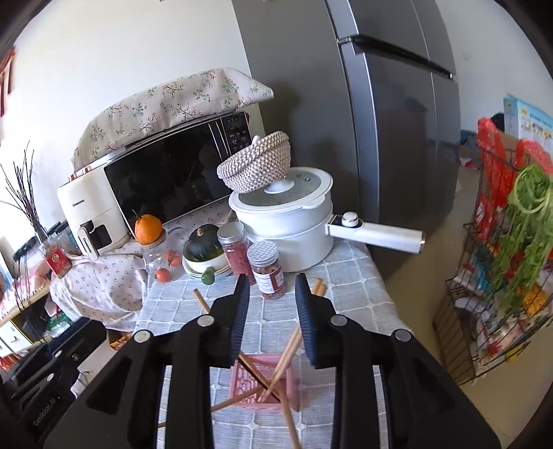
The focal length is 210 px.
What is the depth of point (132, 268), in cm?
58.8
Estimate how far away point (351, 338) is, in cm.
6.7
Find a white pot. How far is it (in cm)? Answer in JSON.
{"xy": [289, 212], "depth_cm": 39.6}
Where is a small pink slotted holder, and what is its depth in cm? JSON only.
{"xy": [242, 381], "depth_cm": 23.1}
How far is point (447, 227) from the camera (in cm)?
90.0
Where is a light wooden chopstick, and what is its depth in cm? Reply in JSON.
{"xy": [258, 389], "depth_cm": 22.7}
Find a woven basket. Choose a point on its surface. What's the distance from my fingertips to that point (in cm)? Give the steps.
Where the fingertips would meet: pixel (274, 287), depth ≈ 12.9 cm
Woven basket: pixel (263, 162), depth ≈ 40.7 cm
Ahead = object depth - fingertip depth = 40.7 - 12.9 = 27.8 cm
Right of the fingertips ≈ -1.8 cm
Down from the fingertips ≈ -16.6 cm
Total distance = √(ahead² + right² + down²) = √(27.8² + (-1.8)² + (-16.6)²) = 32.4 cm
